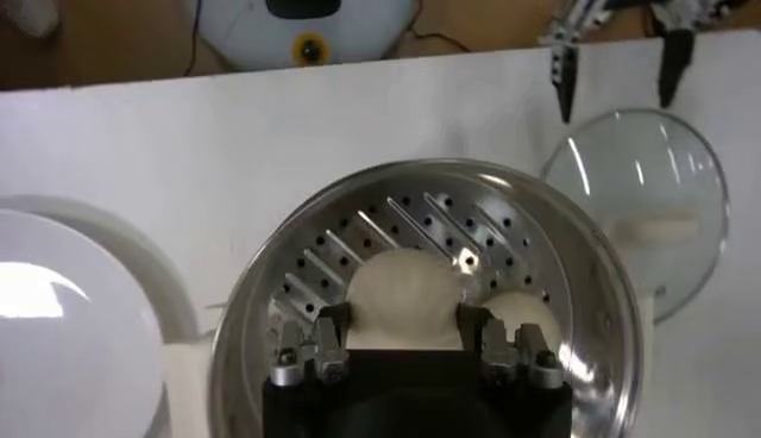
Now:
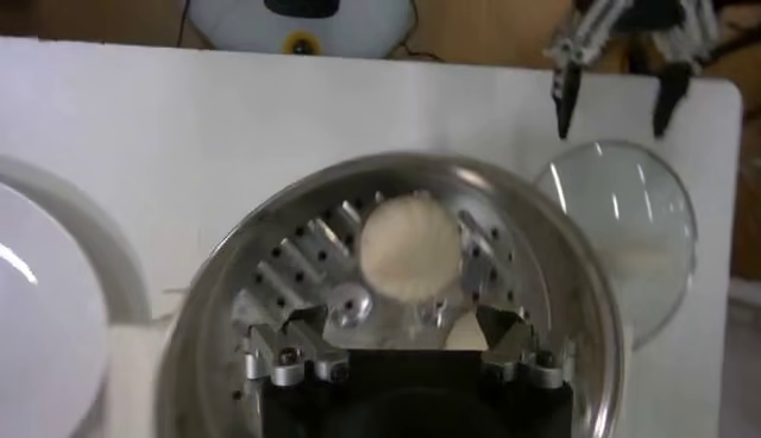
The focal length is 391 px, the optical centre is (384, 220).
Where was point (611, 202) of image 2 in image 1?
[635, 169]
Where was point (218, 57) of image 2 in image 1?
[228, 82]
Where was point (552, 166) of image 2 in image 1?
[570, 139]
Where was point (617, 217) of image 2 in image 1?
[642, 182]
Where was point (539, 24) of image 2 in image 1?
out of view
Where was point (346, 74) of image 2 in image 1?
[352, 77]
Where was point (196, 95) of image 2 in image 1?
[214, 117]
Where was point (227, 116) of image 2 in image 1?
[244, 133]
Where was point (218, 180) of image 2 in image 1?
[243, 194]
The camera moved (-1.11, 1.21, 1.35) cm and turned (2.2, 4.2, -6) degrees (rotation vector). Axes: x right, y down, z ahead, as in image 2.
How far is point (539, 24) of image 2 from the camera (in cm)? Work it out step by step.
In image 1: out of view, so can't triangulate
Estimated depth: about 121.2 cm
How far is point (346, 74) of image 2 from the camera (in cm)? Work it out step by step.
In image 1: (352, 77)
Lens distortion: small
Corrected for the turn = (352, 77) rotated by (-2.2, -4.2, 6) degrees = (338, 89)
Disparity in y = 89 - 74 = 15 px
Pixels from centre = 89 - 220 = -131 px
Depth = (focal length * move down - pixels from centre * move ahead) / disparity = (391 * 1.21 - (-131) * 1.35) / 15 = (473.11 - (-176.85)) / 15 = 649.96 / 15 = 43.3 cm
